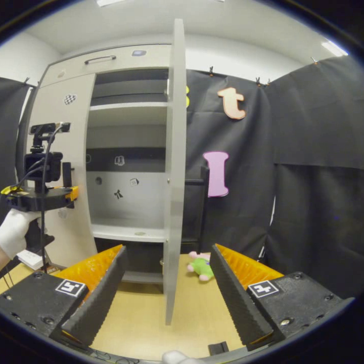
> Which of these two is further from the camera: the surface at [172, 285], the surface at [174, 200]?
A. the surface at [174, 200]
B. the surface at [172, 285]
B
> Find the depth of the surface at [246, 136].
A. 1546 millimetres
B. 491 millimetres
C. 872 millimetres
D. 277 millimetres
C
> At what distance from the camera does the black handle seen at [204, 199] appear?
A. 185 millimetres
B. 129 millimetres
A
